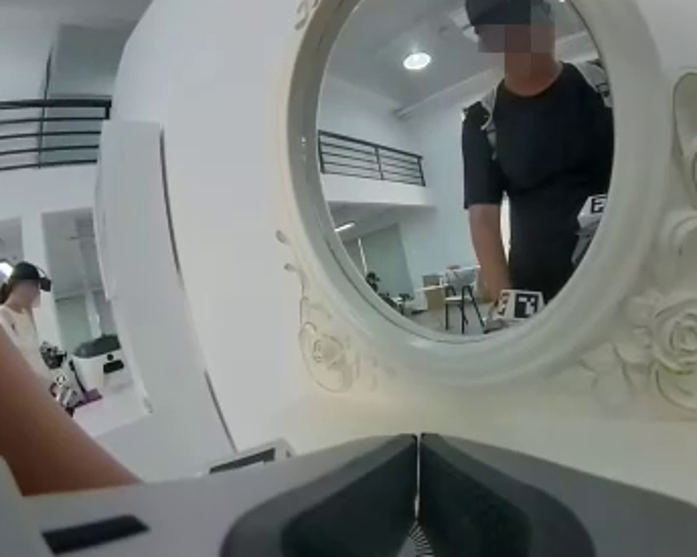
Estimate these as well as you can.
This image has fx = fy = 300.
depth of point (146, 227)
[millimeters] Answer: approx. 1198 millimeters
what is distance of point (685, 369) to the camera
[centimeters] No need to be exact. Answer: approx. 16 centimeters
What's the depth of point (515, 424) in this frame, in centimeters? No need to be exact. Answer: approx. 30 centimeters
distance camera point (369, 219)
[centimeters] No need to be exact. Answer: approx. 47 centimeters
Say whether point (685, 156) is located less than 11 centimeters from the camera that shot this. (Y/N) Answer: N
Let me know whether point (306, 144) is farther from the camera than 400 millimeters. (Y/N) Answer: Y
